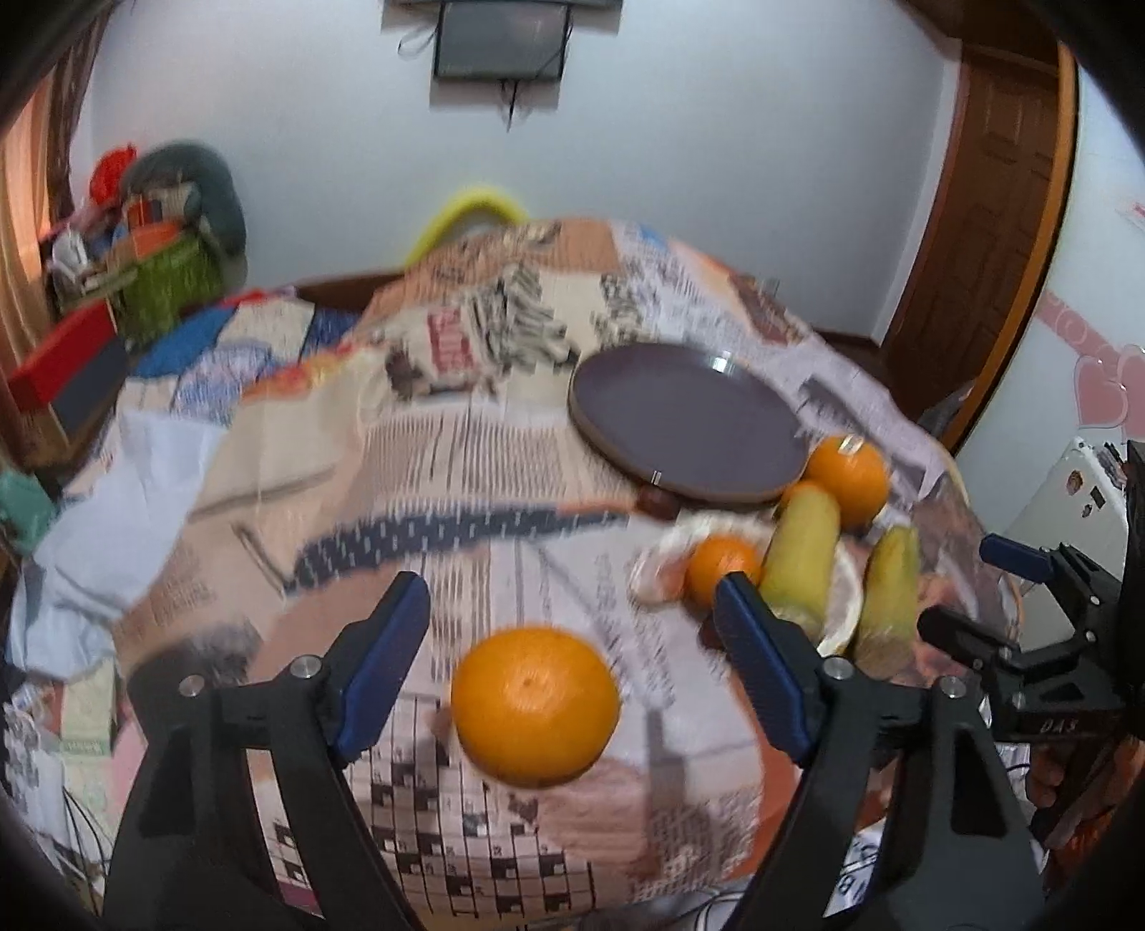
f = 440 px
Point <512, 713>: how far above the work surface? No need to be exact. It's 0.04 meters up.
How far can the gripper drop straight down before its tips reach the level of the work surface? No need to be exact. The drop is 0.07 meters.
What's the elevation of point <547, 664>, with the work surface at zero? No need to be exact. It's 0.04 meters up.
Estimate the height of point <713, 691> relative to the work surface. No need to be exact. It's 0.00 meters up.
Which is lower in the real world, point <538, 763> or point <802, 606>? Point <538, 763> is lower.
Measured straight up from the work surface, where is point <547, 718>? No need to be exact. It's 0.04 meters up.
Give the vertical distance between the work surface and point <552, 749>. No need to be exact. Its height is 0.03 meters.
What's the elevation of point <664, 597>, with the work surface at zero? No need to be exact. It's 0.00 meters up.
